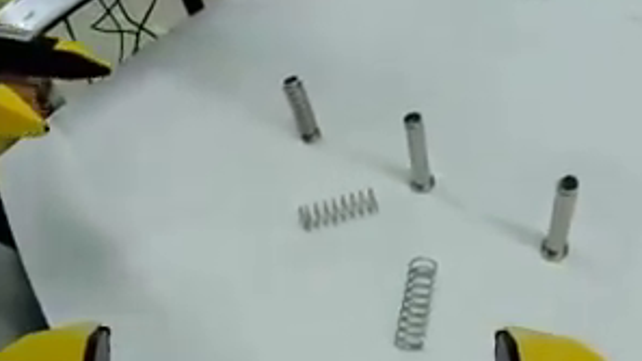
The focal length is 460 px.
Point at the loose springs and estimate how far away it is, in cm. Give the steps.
Position in the image: (336, 206)
Edges: (298, 221), (378, 200)
Span in pixels = √((378 - 298)² + (221 - 200)²) = 83 px
True span ≈ 5.6 cm
Depth = focal length · true span / span in pixels = 460 · 5.6 / 83 = 31.0 cm
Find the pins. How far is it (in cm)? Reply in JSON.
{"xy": [416, 154], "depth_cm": 28.0}
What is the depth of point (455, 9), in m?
0.481
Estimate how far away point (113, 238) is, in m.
0.350
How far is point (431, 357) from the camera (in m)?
0.209
